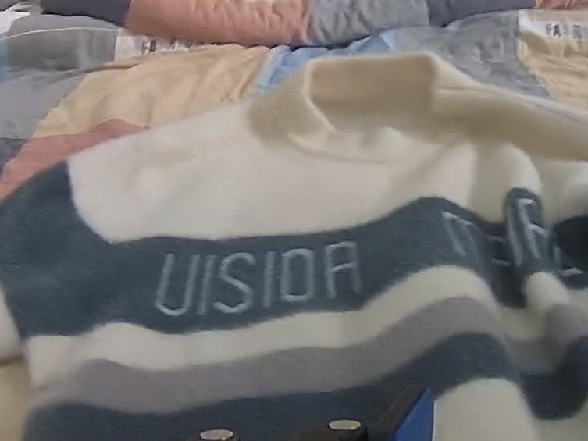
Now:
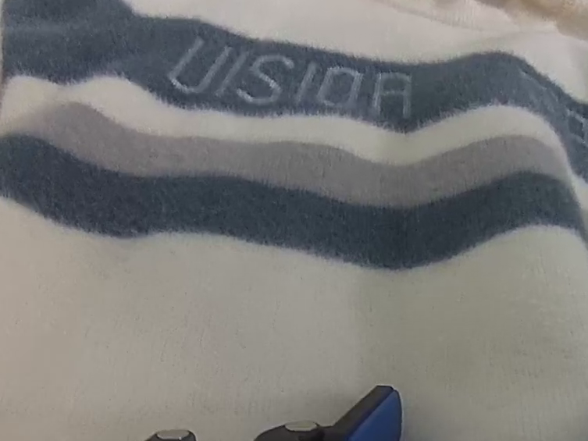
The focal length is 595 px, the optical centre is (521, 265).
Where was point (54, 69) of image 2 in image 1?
[62, 324]
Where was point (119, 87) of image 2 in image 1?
[122, 331]
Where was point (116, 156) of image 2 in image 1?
[144, 400]
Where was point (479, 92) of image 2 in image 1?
[410, 257]
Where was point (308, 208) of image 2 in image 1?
[302, 411]
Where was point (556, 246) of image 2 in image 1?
[490, 402]
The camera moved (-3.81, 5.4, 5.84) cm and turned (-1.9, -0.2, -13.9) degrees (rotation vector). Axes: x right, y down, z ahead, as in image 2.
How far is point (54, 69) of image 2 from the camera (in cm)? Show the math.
Same point in image 1: (62, 324)
Lens distortion: too large to triangulate
Depth by eye ≈ 20.4 cm
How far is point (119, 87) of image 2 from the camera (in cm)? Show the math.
Same point in image 1: (122, 331)
Lens distortion: too large to triangulate
Depth by eye ≈ 21.5 cm
